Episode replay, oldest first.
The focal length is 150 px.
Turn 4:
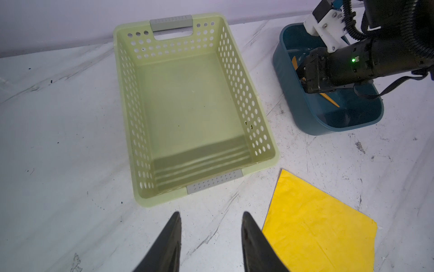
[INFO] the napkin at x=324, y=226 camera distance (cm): 27.9
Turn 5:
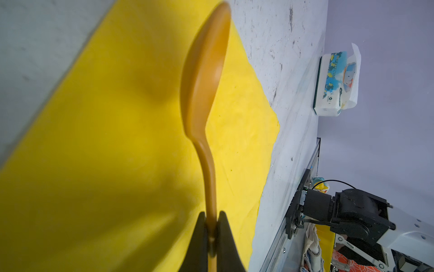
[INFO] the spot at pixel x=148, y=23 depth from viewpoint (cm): 6.7
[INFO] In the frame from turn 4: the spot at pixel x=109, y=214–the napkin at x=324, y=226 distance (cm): 38.0
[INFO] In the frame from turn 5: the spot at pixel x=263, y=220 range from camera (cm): 21.9
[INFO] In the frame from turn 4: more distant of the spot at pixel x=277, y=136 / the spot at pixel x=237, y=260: spot at pixel x=277, y=136
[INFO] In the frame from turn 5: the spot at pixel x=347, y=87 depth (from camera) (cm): 36.7
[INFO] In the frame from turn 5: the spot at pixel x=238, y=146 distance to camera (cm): 13.6
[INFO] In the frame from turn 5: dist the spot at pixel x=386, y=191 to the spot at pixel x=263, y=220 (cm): 61.9
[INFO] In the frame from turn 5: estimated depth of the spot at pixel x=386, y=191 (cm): 53.0
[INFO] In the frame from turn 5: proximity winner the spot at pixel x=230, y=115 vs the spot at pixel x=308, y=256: spot at pixel x=230, y=115
